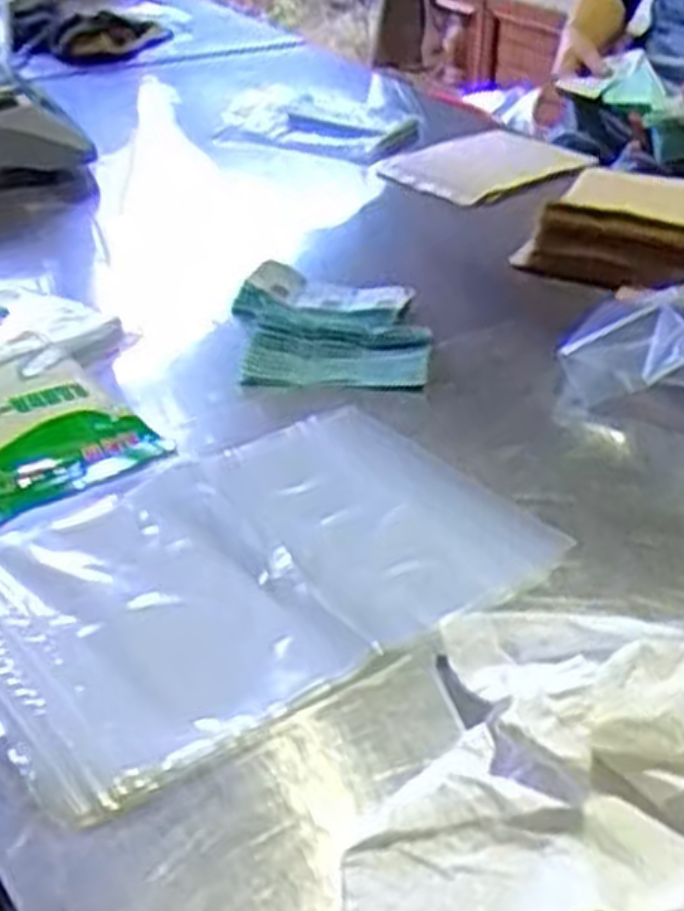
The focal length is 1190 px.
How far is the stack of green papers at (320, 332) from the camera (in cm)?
106.7
